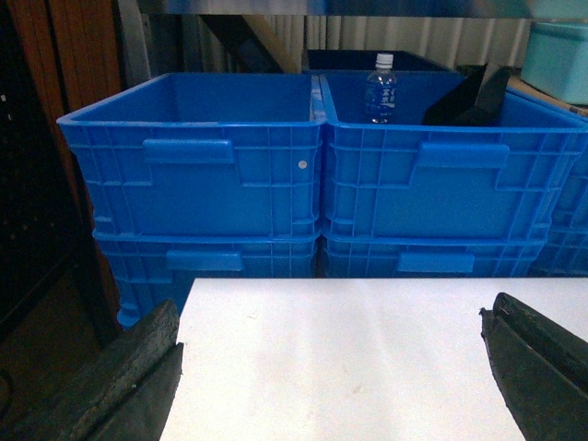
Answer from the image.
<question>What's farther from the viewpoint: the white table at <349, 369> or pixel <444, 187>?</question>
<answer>Pixel <444, 187></answer>
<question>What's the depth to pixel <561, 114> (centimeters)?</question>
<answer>48.5 cm</answer>
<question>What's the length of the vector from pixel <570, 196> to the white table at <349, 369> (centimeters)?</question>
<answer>39.5 cm</answer>
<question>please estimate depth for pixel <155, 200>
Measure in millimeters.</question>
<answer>472 mm</answer>
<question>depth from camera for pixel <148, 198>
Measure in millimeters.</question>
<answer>471 mm</answer>
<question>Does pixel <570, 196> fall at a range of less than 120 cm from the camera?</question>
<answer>Yes</answer>
